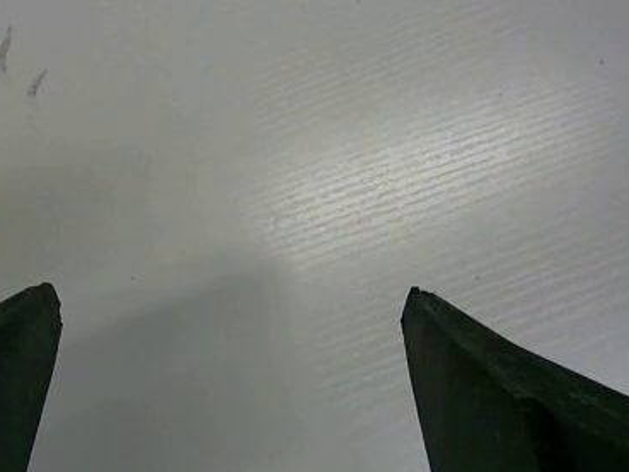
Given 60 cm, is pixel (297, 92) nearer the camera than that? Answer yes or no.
Yes.
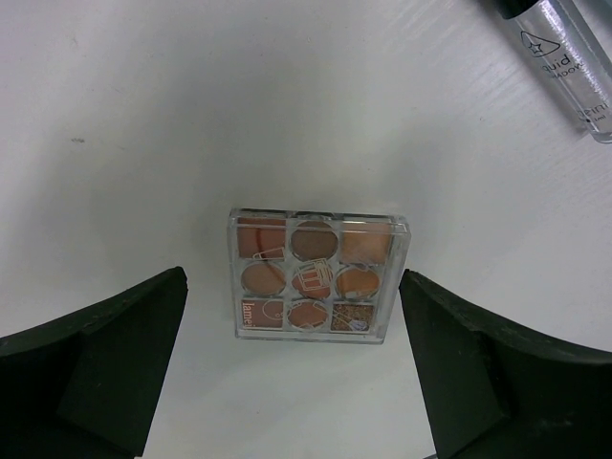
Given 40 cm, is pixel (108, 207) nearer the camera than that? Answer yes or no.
Yes.
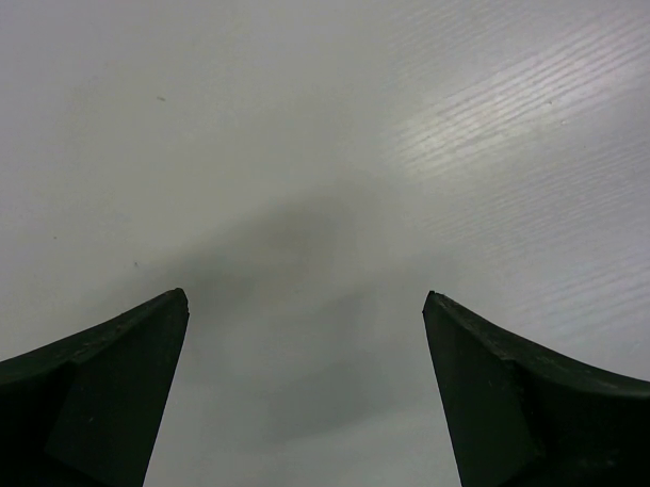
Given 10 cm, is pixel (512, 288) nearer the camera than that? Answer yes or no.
No.
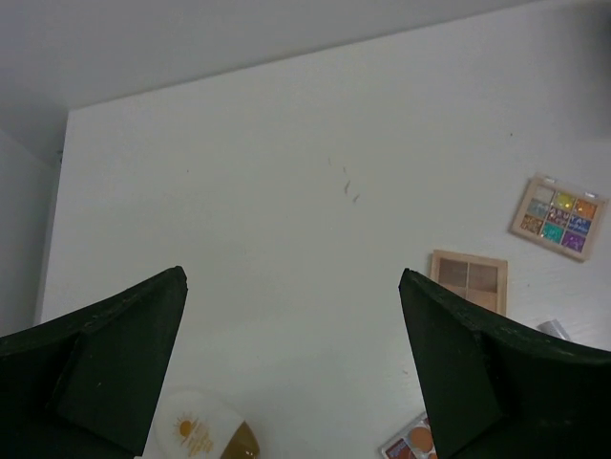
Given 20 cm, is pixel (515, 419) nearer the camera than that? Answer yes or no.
Yes.
